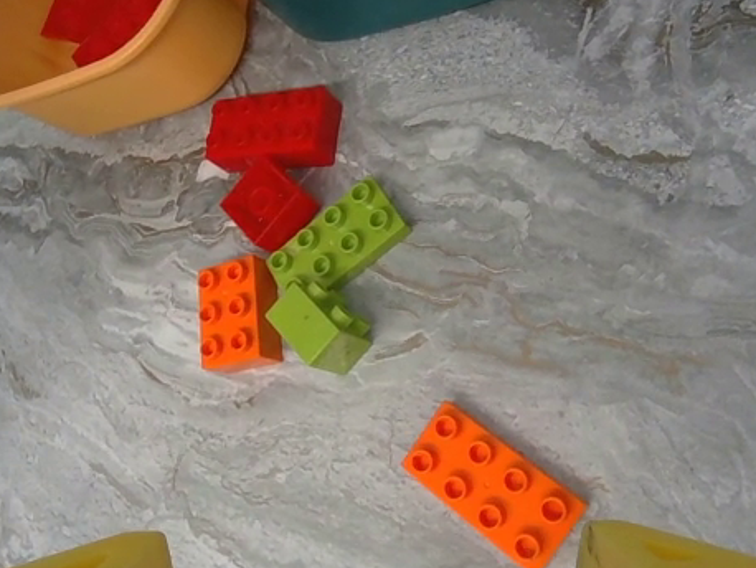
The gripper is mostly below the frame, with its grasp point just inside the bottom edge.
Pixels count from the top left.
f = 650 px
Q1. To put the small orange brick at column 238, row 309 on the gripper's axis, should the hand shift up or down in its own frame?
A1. Down

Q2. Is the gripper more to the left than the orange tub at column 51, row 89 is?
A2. Nope

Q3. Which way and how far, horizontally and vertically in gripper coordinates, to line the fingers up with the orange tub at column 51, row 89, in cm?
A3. Left 15.1 centimetres / up 3.8 centimetres

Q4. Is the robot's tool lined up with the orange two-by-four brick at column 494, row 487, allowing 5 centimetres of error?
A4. Nope

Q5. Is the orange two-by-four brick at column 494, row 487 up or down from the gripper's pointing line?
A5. Down

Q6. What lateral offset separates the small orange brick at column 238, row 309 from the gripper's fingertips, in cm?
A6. Left 5.8 centimetres

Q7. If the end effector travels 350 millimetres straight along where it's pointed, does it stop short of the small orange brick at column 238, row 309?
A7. Nope

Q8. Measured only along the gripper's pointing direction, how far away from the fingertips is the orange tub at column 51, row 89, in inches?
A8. Approx. 10.0 inches

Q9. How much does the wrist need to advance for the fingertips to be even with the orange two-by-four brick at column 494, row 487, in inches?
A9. Approx. 4.5 inches

